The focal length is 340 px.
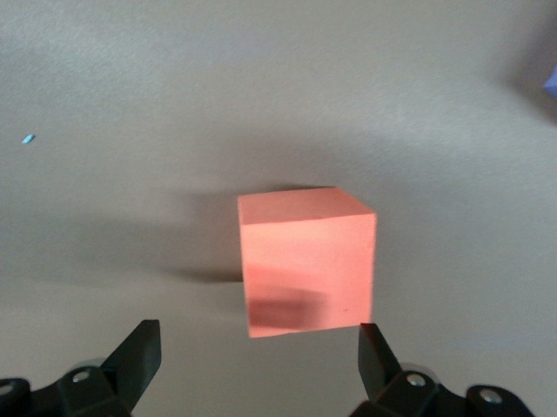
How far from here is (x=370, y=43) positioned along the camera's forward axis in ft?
0.63

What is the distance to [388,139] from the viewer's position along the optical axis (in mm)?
209

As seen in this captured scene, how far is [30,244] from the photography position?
0.20m

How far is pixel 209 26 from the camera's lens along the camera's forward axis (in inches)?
6.98

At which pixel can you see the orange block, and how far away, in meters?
(307,261), 0.159 meters

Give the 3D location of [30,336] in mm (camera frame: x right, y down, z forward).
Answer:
(-158, 79, 211)

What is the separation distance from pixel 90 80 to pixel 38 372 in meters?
0.19

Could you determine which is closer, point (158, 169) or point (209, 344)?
point (158, 169)

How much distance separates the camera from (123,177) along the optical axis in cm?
19.2

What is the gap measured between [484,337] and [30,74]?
350mm

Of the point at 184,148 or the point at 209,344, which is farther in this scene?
the point at 209,344

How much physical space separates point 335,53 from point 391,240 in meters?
0.12

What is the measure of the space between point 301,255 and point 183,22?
13.6cm

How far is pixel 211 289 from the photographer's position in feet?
0.72

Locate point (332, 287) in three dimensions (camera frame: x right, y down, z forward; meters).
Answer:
(0.025, 0.037, 0.164)

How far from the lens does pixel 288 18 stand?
182 millimetres

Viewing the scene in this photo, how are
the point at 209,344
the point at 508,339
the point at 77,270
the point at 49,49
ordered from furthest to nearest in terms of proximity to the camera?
1. the point at 508,339
2. the point at 209,344
3. the point at 77,270
4. the point at 49,49

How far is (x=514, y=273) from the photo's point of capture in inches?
9.97
